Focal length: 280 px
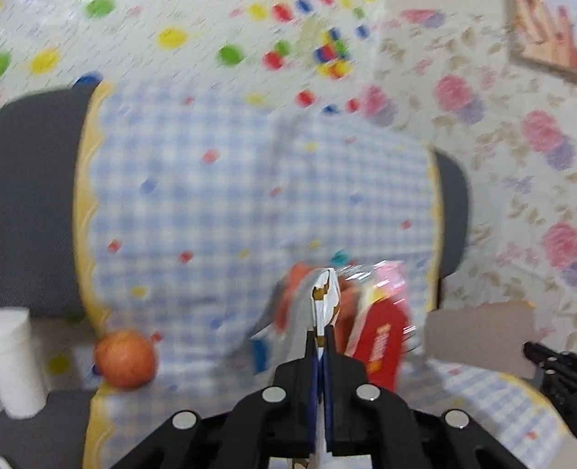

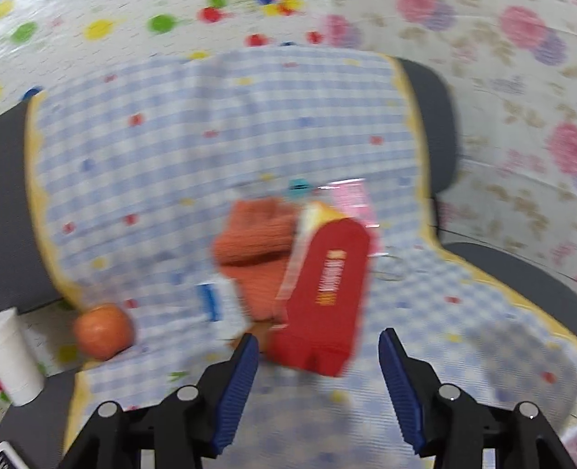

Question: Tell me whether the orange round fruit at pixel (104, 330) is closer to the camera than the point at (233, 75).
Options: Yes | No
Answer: Yes

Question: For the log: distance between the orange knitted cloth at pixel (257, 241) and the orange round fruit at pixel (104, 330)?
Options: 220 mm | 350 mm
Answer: 220 mm

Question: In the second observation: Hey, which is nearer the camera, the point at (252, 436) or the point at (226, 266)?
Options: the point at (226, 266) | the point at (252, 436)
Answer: the point at (252, 436)

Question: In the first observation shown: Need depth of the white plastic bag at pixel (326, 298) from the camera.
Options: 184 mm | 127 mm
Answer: 127 mm

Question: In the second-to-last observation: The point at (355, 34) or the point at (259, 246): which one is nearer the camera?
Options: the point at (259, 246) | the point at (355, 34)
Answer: the point at (259, 246)

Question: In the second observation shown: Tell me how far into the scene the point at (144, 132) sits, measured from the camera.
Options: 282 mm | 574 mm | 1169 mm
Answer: 282 mm

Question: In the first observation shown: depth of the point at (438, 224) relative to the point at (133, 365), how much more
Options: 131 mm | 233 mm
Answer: 233 mm

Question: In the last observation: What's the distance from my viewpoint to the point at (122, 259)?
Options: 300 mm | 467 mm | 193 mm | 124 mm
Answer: 300 mm

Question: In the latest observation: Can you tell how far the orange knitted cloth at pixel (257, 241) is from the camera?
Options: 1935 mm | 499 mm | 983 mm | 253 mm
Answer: 253 mm

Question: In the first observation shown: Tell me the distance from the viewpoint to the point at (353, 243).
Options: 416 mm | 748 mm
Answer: 416 mm

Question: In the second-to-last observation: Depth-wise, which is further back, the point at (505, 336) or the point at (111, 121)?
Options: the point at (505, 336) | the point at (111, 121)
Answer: the point at (111, 121)

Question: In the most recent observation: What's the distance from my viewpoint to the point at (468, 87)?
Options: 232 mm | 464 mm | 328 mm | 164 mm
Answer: 464 mm

